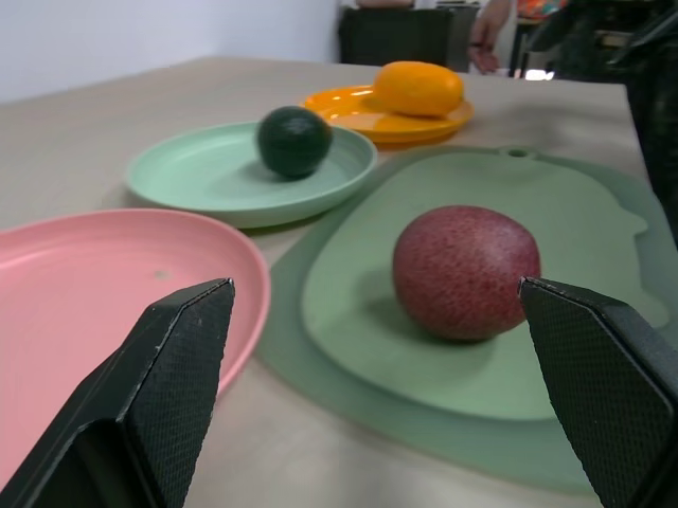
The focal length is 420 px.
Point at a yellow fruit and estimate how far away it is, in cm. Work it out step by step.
Location: (417, 89)
Endpoints: (373, 88), (463, 88)
Size in pixels = 463 - 373 = 90 px
Actual size ≈ 10.4 cm
Depth = focal length · actual size / size in pixels = 420 · 10.4 / 90 = 48.5 cm
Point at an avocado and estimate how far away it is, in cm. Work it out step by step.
Location: (292, 137)
Endpoints: (270, 169), (313, 113)
Size in pixels = √((313 - 270)² + (169 - 113)²) = 71 px
Actual size ≈ 5.5 cm
Depth = focal length · actual size / size in pixels = 420 · 5.5 / 71 = 32.5 cm
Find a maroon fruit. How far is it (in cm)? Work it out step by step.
Location: (462, 258)
Endpoints: (393, 273), (539, 273)
Size in pixels = 539 - 393 = 146 px
Actual size ≈ 6.0 cm
Depth = focal length · actual size / size in pixels = 420 · 6.0 / 146 = 17.3 cm
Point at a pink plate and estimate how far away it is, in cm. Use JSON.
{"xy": [81, 275], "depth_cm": 23.0}
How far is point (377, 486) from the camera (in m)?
0.13
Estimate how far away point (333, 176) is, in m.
0.33
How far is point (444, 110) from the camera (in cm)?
46.1
